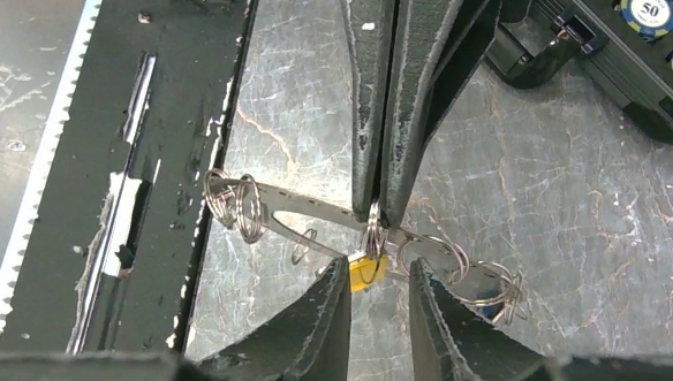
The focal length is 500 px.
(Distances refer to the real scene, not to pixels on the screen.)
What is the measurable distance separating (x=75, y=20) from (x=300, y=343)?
0.411 metres

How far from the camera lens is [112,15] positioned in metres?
0.409

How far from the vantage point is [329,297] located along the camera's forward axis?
0.358 feet

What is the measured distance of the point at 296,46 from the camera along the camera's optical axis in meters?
0.395

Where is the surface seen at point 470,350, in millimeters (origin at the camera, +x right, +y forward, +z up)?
(22, 77, -26)

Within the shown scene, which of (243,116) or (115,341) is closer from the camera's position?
(115,341)

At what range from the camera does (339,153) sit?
367 mm

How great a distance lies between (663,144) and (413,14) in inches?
12.79

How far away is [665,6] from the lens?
12.61 inches

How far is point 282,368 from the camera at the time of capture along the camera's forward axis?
0.234 ft

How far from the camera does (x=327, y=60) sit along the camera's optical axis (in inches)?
15.33

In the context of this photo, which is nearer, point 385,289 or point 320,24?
point 385,289

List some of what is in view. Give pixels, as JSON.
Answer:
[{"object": "yellow key", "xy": [365, 272]}, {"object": "keyring", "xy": [373, 213]}]

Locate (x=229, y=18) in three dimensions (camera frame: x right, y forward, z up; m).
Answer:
(-0.082, 0.404, 0.134)

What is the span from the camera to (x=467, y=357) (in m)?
0.074

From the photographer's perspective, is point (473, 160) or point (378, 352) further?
point (473, 160)

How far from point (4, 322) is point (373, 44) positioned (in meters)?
0.343

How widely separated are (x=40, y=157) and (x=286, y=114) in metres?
0.177
